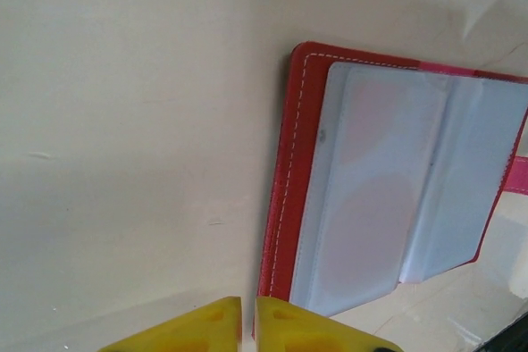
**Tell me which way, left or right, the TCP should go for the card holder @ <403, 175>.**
Right, as far as I can tell.

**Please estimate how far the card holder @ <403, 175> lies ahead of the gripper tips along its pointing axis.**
Still 5.4 centimeters.

